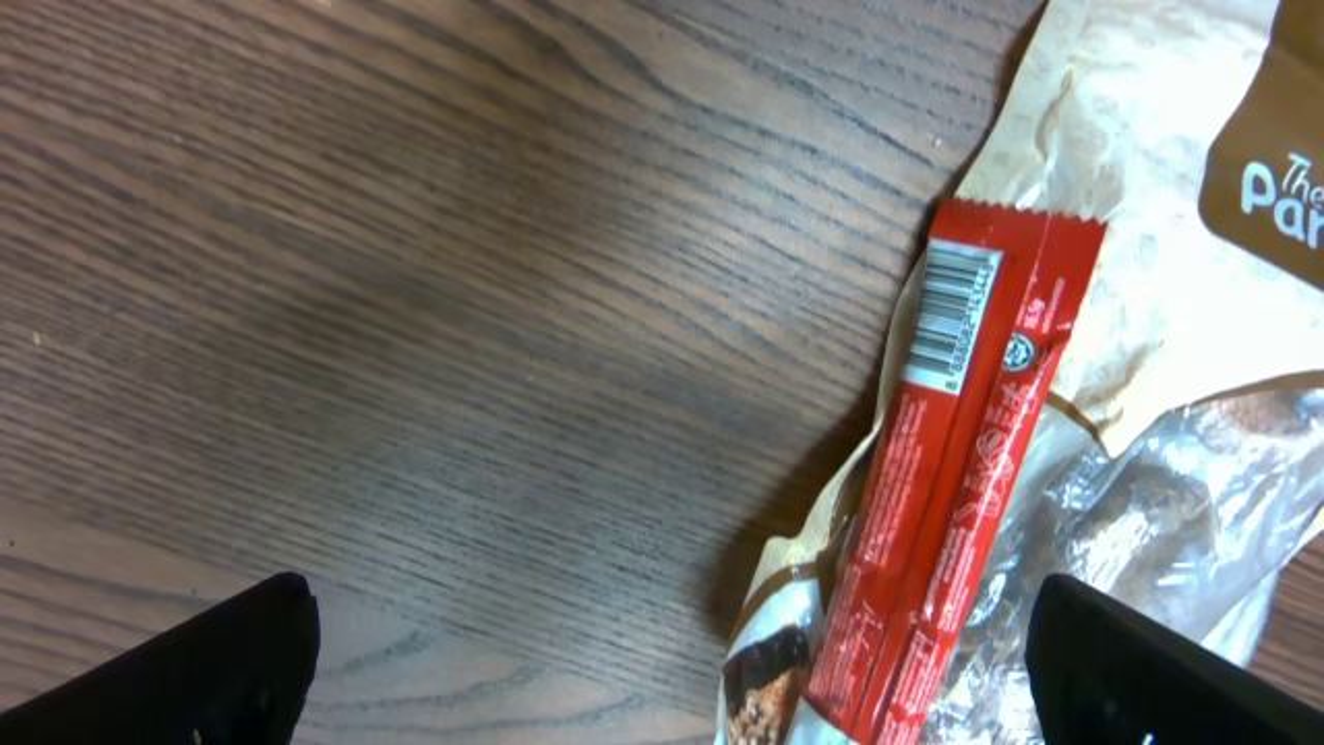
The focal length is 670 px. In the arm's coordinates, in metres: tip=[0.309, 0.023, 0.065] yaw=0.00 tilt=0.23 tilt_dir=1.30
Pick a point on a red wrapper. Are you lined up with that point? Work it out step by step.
Red wrapper: pixel (1014, 257)
Spot straight below the gripper: (642, 439)
Offset right in the picture: about 0.079 m
Offset up in the picture: about 0.047 m
Picture right, in the arm's axes = (cos(yaw), sin(yaw)) = (cos(0.00), sin(0.00)) = (1.000, 0.000)
Picture up, in the arm's axes = (-sin(yaw), cos(yaw)) = (0.000, 1.000)
Move = offset right * picture right + offset up * picture up = 0.079 * (1.000, 0.000) + 0.047 * (0.000, 1.000) = (0.079, 0.047) m
Goal = tip + move = (0.309, 0.023) + (0.079, 0.047) = (0.388, 0.070) m
Length of the move = sqrt(0.079^2 + 0.047^2) = 0.092 m
Lined up (within 0.02 m)? 0.092 >= 0.02, so no
